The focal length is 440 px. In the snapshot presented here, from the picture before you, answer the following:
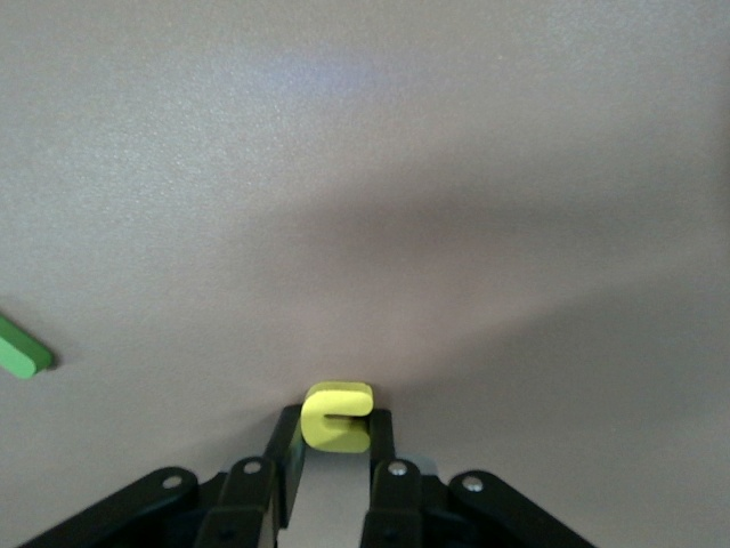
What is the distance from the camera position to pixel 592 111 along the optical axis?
137mm

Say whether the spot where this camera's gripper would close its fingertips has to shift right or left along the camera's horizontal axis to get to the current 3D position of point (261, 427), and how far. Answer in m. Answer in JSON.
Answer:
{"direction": "left", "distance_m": 0.027}

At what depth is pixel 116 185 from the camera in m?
0.142

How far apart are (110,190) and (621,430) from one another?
0.195m

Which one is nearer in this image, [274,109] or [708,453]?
[274,109]

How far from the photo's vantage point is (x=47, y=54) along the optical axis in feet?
0.440

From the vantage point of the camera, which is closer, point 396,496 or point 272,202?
point 396,496

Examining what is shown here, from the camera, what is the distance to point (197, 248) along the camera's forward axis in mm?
146

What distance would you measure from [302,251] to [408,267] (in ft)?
0.116

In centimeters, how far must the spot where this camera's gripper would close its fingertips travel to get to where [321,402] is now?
2.5

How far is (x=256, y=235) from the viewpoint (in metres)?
0.145

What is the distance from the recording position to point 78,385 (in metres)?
0.155

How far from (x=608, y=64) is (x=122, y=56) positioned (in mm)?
149

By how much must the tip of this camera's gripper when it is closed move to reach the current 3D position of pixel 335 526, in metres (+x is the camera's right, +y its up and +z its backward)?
(-0.001, -0.035, -0.002)

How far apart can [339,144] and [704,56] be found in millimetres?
115

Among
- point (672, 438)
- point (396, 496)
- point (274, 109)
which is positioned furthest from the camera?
point (672, 438)

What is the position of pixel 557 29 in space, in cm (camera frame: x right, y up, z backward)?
(5.7, 7.5, -13.3)

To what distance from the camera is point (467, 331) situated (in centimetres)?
15.1

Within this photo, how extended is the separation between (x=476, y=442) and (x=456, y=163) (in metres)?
0.098

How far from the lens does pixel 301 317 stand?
150 millimetres

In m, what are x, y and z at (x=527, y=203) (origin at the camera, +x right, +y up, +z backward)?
(0.052, 0.023, -0.143)

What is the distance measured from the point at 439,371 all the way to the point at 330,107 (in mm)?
95

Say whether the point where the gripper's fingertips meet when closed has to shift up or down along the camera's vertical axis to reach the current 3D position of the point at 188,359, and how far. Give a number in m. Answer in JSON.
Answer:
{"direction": "up", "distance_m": 0.031}

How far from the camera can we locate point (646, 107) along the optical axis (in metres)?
0.137

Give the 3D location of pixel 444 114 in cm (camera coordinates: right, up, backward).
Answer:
(2.4, 5.0, -13.7)

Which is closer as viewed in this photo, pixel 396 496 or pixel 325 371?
pixel 396 496

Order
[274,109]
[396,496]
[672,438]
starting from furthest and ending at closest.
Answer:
1. [672,438]
2. [274,109]
3. [396,496]
